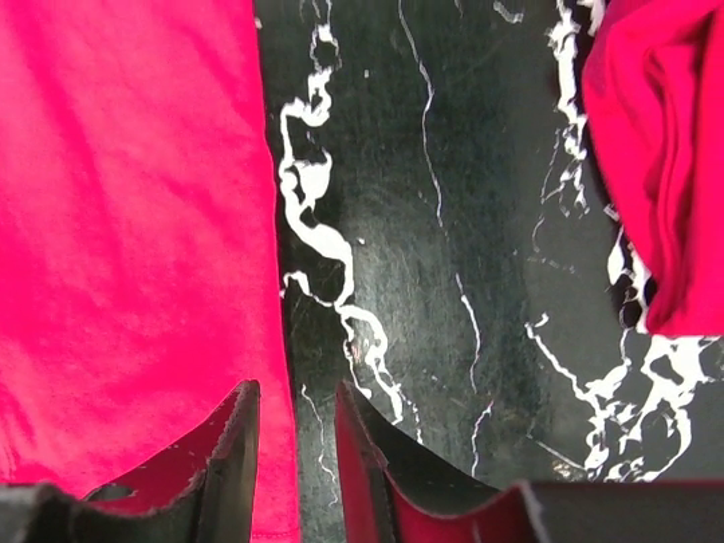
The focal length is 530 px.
Sideways adjustment for the cloth at column 73, row 291 (mm)?
=> left by 94 millimeters
What's the remaining forward stroke to the cloth at column 73, row 291 (mm)?
=> 72 millimeters
